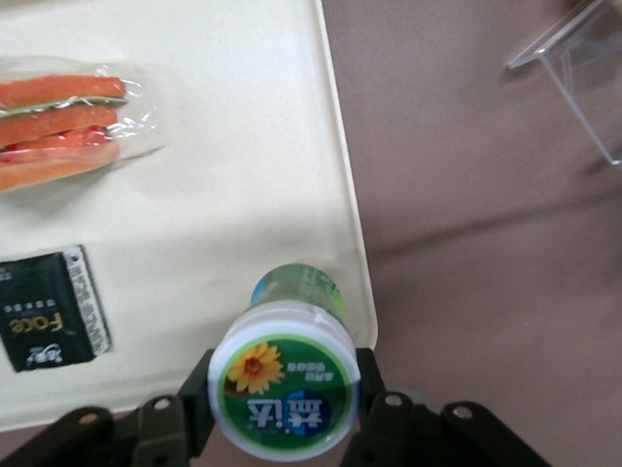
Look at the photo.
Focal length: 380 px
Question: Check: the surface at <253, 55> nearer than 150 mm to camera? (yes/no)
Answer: no

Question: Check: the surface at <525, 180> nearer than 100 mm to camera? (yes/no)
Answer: no

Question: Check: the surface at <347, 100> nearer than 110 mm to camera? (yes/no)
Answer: no

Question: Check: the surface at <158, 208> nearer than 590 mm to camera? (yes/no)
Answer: yes

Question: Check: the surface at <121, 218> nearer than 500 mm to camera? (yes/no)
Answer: yes

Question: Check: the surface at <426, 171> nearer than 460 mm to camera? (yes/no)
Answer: yes

